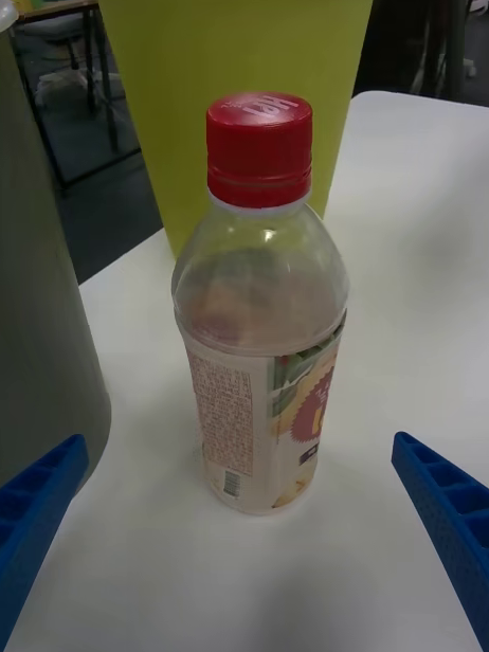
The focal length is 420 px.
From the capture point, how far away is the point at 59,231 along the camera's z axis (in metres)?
0.19

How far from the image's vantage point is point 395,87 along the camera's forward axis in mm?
1218

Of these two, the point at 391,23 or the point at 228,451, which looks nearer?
the point at 228,451

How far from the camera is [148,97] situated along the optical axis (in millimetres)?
290

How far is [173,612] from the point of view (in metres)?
0.21

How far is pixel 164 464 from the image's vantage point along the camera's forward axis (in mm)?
269

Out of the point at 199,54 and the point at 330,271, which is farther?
the point at 199,54

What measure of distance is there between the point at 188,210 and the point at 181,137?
2.57 inches

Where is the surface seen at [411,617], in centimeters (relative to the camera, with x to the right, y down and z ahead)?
(8.3, 14.6, 20.6)

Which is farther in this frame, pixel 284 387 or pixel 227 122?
pixel 284 387

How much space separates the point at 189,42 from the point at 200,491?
0.885 feet

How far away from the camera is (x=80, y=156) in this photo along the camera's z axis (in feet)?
7.43

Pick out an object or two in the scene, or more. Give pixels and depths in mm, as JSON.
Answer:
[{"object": "green bin", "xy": [233, 51], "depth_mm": 244}, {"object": "bottle", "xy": [264, 337], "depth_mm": 139}, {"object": "gray bin", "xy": [33, 304], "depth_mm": 171}]

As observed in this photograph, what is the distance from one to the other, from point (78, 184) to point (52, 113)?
1140 mm

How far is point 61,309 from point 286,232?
120 millimetres

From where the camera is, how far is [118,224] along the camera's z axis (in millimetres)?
1817

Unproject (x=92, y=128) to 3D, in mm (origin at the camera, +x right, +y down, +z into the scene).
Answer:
(-943, -1226, 2564)

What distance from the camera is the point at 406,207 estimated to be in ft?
1.59
